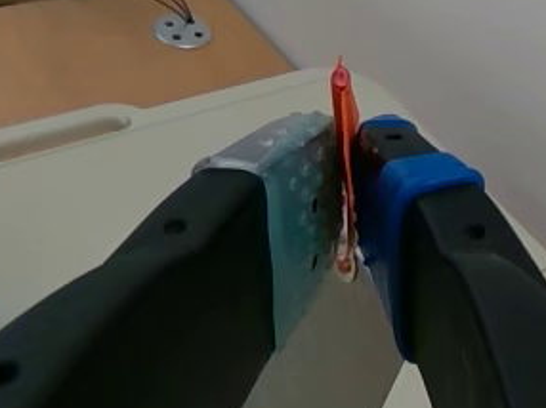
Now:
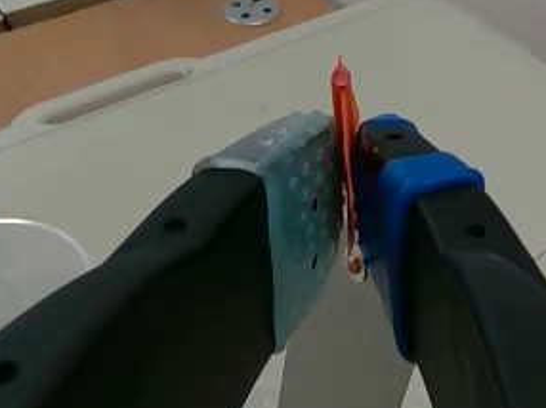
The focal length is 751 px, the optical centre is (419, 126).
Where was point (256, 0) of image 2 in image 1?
[189, 23]
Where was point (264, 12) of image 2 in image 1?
[195, 36]
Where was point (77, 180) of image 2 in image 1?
[13, 221]
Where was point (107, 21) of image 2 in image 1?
[37, 23]
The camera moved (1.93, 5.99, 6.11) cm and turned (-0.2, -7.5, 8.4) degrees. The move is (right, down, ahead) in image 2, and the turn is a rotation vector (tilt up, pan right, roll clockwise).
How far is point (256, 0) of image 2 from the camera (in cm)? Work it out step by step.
Match in image 1: (189, 23)
Lens distortion: small
With the camera's turn undone = (189, 23) rotated by (0.2, 7.5, -8.4) degrees = (280, 50)
Shift in y = 50 - 0 = 50 px
Pixels from centre = 50 - 126 = -76 px
Depth = (focal length × move down - pixels from centre × move ahead) / shift = (751 × 5.99 - (-76) × 6.11) / 50 = (4498.49 - (-464.36)) / 50 = 4962.85 / 50 = 99.3 cm
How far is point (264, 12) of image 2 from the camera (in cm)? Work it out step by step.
Match in image 1: (195, 36)
Lens distortion: small
With the camera's turn undone = (195, 36) rotated by (0.2, 7.5, -8.4) degrees = (288, 62)
Shift in y = 62 - 12 = 50 px
Pixels from centre = 62 - 126 = -64 px
Depth = (focal length × move down - pixels from centre × move ahead) / shift = (751 × 5.99 - (-64) × 6.11) / 50 = (4498.49 - (-391.04)) / 50 = 4889.53 / 50 = 97.8 cm
